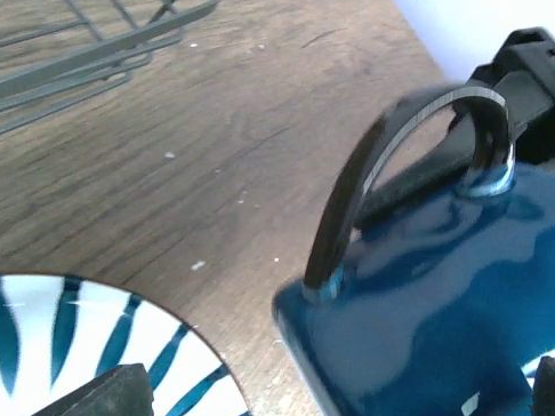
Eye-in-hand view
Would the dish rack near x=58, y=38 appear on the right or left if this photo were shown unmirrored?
left

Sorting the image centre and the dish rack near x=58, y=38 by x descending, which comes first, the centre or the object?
the centre

